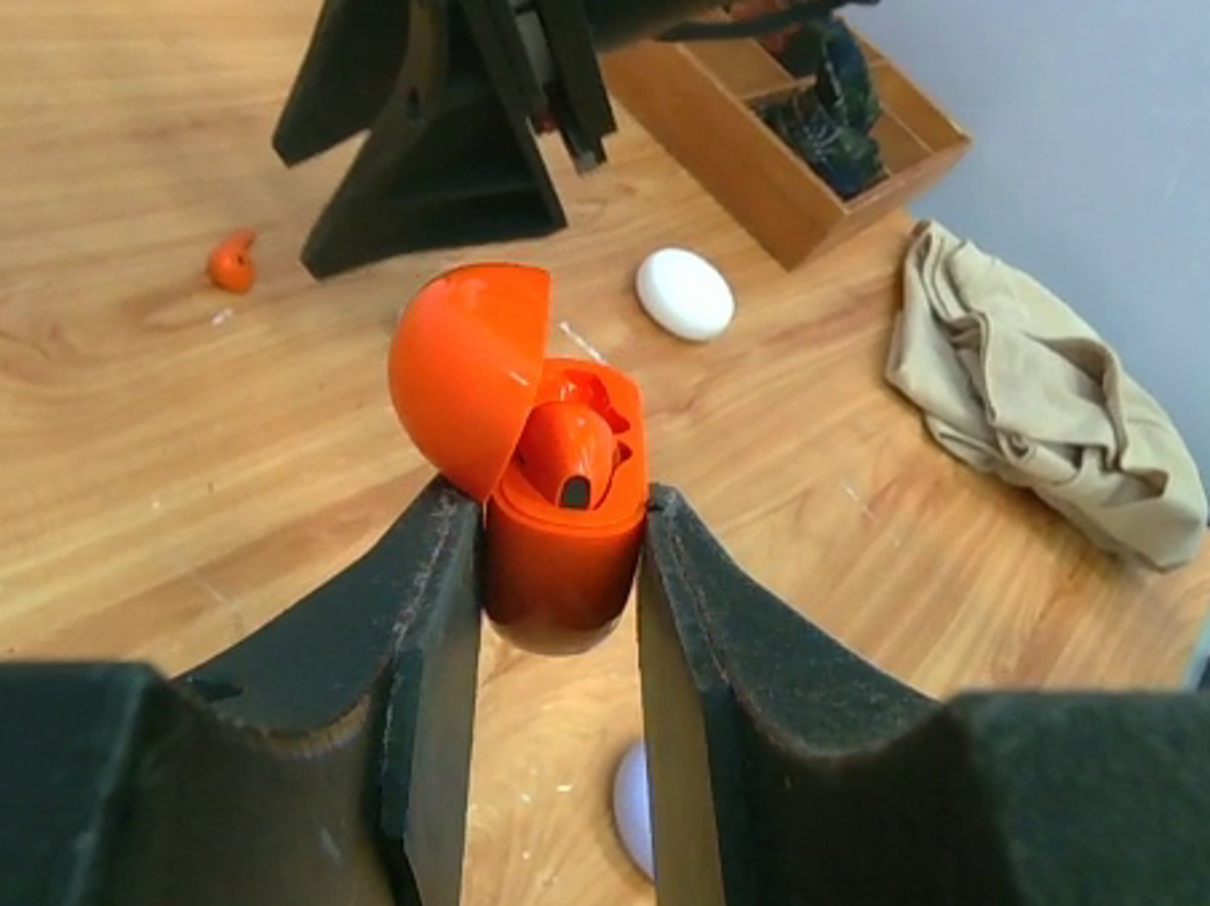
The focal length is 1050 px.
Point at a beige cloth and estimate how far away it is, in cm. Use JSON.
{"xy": [1029, 394], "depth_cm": 55.2}
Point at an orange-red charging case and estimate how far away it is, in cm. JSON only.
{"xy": [562, 565], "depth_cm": 12.8}
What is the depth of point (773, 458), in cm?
47.0
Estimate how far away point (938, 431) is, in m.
0.549
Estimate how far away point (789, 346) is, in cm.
53.9
